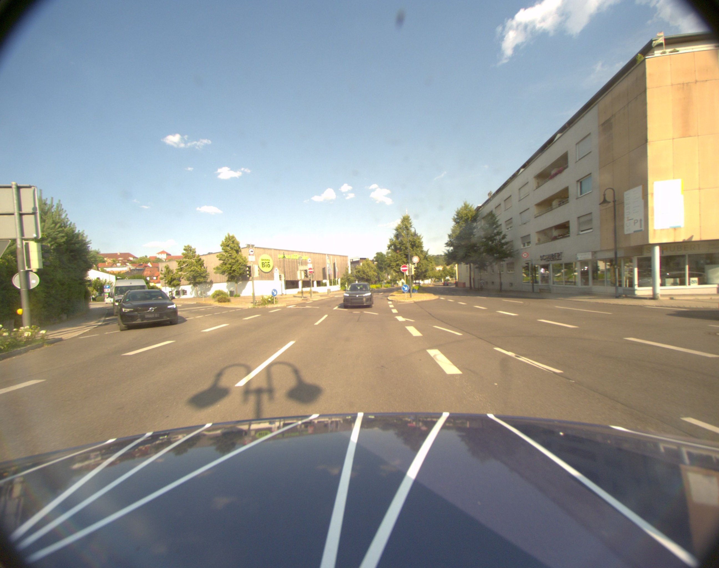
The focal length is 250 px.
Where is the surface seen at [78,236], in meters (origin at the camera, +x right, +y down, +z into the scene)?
(-19.08, -3.39, 17.05)

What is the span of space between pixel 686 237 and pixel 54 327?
33199mm

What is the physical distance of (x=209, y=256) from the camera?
46.9m

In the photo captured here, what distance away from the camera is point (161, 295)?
1168 centimetres

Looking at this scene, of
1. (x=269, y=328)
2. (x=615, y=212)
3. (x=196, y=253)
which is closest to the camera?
(x=269, y=328)

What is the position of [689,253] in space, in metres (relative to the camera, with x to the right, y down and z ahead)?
(19.40, -1.94, 14.89)

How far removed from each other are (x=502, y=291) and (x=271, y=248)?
36.4 metres

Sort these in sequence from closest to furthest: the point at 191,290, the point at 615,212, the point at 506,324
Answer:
1. the point at 506,324
2. the point at 615,212
3. the point at 191,290

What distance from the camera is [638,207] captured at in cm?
1407

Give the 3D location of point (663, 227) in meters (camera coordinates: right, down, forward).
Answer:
(16.11, -3.14, 13.42)

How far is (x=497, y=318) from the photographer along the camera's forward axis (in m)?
10.5

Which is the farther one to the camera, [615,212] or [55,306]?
[615,212]

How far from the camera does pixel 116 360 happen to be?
624 cm

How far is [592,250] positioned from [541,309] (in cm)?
940

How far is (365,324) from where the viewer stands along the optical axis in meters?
10.1

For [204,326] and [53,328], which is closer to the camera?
[204,326]

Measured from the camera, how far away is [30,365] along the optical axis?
600cm

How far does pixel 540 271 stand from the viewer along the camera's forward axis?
25.2m

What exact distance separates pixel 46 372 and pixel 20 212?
7127 mm

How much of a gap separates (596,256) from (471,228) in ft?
90.5

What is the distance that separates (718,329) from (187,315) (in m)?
23.3

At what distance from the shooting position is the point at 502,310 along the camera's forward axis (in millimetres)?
13141

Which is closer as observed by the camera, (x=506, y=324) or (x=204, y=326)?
(x=506, y=324)
